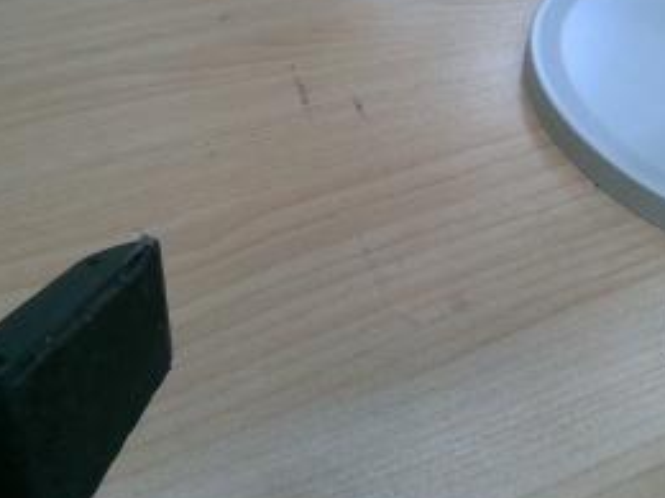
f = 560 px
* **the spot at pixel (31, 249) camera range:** 198 mm
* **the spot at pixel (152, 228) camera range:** 198 mm
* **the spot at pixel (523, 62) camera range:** 236 mm
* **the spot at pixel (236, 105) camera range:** 235 mm
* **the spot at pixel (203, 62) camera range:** 256 mm
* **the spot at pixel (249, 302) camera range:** 177 mm
